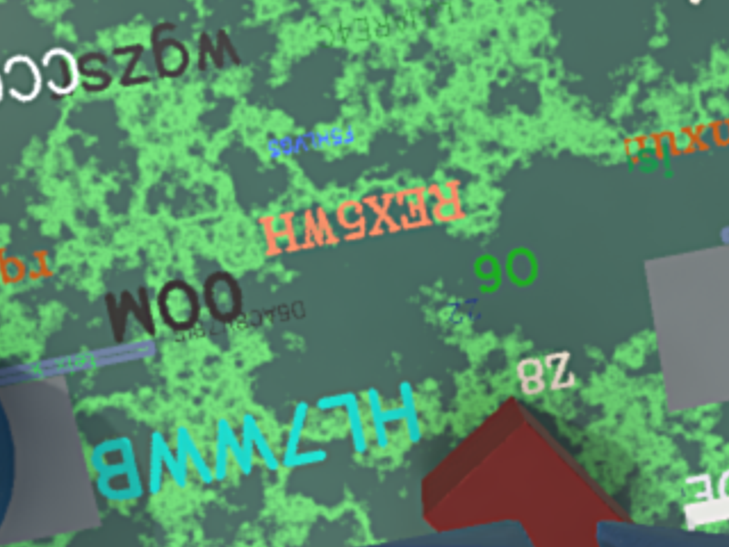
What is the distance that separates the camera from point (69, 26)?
293mm

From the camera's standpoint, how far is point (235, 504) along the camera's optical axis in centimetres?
30.3

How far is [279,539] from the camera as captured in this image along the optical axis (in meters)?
0.30

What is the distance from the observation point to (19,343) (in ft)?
0.99

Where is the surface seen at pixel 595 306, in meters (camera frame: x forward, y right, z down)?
(0.292, 0.078, 0.011)

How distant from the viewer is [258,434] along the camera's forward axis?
0.30m

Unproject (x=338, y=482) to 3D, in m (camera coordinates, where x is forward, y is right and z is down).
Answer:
(0.301, -0.009, 0.071)

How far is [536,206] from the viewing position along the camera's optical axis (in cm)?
29.0

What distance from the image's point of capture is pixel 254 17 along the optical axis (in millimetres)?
290

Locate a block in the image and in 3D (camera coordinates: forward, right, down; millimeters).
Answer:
(527, 491), at (261, 49, 66)

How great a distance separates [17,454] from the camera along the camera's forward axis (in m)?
0.31
